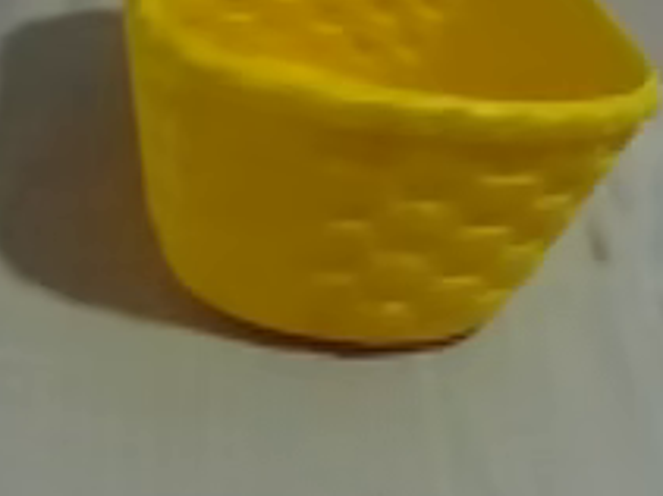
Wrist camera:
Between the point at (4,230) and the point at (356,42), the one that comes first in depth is the point at (4,230).
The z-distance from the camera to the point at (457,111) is 37.5 cm.
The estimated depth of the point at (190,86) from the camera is 37.6 cm.
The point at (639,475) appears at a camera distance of 42.8 cm.
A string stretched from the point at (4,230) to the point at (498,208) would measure 18.8 cm.
